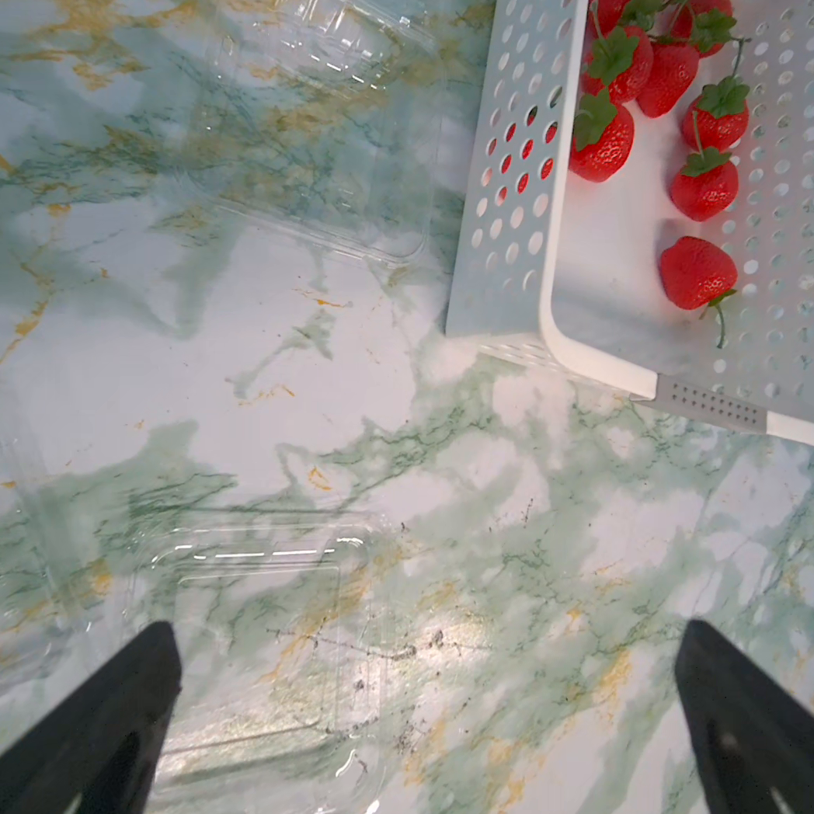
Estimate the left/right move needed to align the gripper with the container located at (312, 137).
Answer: 4.7 centimeters to the left
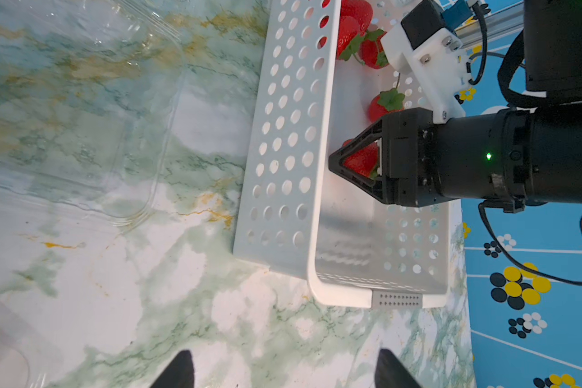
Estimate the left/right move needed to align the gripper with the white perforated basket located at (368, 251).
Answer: 10.2 centimeters to the right
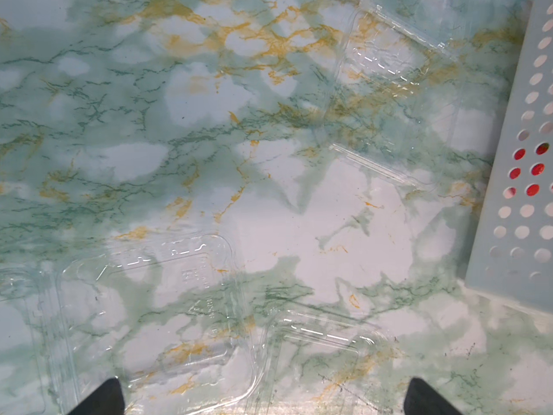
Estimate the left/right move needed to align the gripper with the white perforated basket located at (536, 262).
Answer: 18.8 centimeters to the right
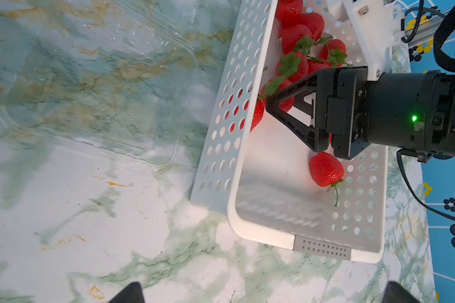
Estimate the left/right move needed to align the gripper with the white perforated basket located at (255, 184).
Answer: 0.3 centimeters to the left
